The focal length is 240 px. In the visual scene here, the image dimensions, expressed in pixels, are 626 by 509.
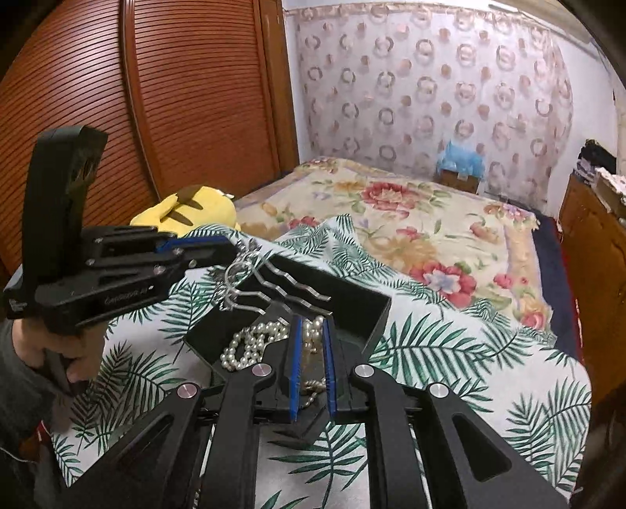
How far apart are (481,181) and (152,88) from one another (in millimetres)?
2073

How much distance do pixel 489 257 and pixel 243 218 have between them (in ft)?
2.93

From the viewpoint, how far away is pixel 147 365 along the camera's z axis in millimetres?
210

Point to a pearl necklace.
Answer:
(254,344)

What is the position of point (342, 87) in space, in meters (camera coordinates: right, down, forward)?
(0.251, -1.465, 1.600)

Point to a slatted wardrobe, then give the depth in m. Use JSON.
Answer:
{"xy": [176, 98], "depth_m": 0.650}

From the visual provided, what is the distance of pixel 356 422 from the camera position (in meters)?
0.07

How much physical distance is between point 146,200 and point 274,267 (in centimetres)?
82.7

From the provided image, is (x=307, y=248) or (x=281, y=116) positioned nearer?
(x=307, y=248)

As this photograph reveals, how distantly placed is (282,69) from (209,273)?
1979mm

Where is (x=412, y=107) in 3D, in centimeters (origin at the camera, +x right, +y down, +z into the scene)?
(77.2, -119.6, 144.1)

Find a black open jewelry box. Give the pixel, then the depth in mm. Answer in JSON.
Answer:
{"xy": [371, 309], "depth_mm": 194}

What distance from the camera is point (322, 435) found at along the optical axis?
0.514 feet

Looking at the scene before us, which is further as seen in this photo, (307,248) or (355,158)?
(355,158)

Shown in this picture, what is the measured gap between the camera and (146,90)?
1.730 ft

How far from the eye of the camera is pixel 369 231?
828 mm

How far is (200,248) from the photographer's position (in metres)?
0.15

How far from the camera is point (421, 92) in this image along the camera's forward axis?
52.34 inches

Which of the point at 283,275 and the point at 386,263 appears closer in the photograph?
the point at 283,275

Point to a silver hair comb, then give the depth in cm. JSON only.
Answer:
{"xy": [274, 286], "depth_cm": 24.0}

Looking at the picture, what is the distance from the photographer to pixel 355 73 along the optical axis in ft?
4.82
